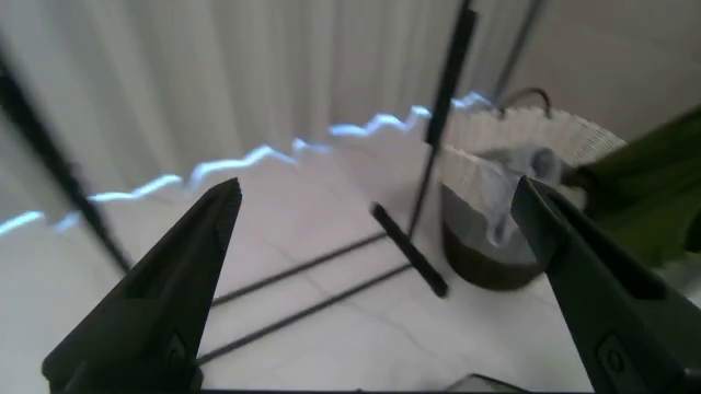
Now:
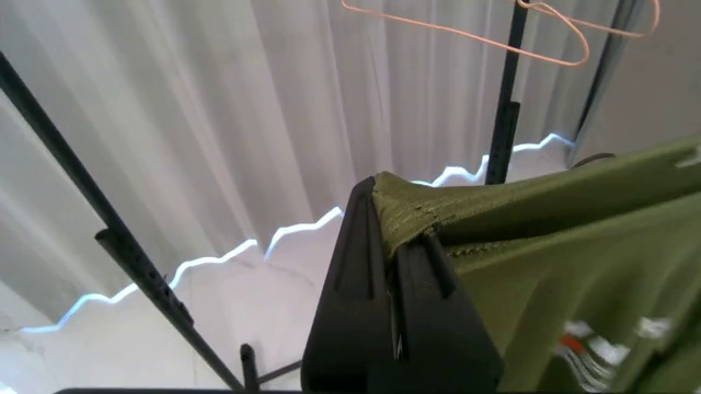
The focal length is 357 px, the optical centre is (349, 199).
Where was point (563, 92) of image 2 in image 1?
[488, 54]
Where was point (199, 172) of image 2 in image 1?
[108, 84]
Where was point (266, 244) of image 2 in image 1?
[186, 180]
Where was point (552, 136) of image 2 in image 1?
[474, 96]
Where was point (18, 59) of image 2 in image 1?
out of view
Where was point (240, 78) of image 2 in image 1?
out of view
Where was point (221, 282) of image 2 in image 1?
[132, 220]
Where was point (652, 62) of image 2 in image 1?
[564, 29]
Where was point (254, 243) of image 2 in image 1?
[173, 179]
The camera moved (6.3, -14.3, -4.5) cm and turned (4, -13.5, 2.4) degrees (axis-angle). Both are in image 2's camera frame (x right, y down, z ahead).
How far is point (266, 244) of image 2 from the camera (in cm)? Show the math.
Same point in image 1: (186, 180)
Lens distortion: small
Without the rotation = (186, 180) rotated by (-4, 13.5, -2.4) degrees = (279, 210)
Disparity in y = 210 − 244 = -34 px
Pixels from centre = 210 − 199 = 11 px
Depth = (focal length × move down − pixels from centre × move ahead) / disparity = (357 × (-14.3) − 11 × (-4.5)) / (-34) = (-5105.1 − (-49.5)) / (-34) = -5055.6 / (-34) = 148.7 cm
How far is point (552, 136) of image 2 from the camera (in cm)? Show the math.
Same point in image 1: (474, 96)
Lens distortion: small
Without the rotation = (474, 96) rotated by (-4, 13.5, -2.4) degrees = (571, 105)
Disparity in y = 105 − 136 = -31 px
Pixels from centre = 105 − 199 = -94 px
Depth = (focal length × move down − pixels from centre × move ahead) / disparity = (357 × (-14.3) − (-94) × (-4.5)) / (-31) = (-5105.1 − 423) / (-31) = -5528.1 / (-31) = 178.3 cm
